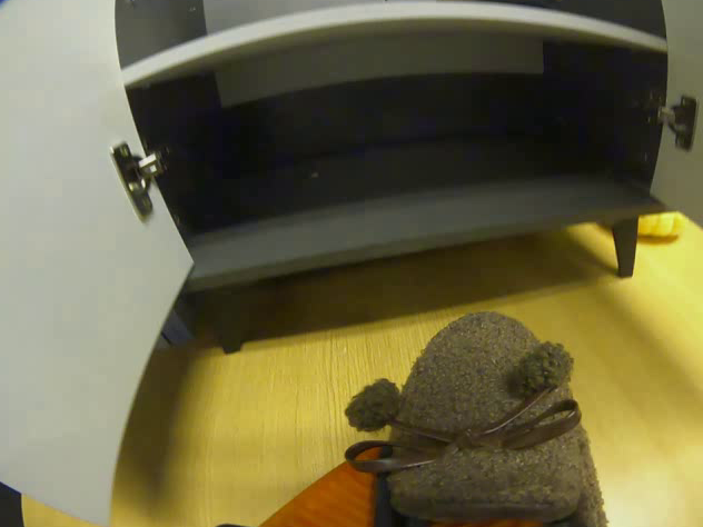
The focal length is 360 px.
Does the white shelf at (378,21) appear deeper in the image than the brown fuzzy shoe at (484,427)? (Y/N)
Answer:
Y
I'd like the distance from the camera to pixel (403,125). Reply in plain English.
Answer:
Close to 0.459 m.
Depth-wise, how much farther is pixel (651,276) than the open shoe cabinet at (400,227)? Reply in plain English.
Answer:
The gap is 0.045 m.
Along the viewing direction, how far away is pixel (634,363)? Reply in plain English.
Answer:
Around 0.242 m.
Distance from camera: which is greater, pixel (468,225) or pixel (673,252)? Reply in plain English.
Answer:
Pixel (673,252) is further away.
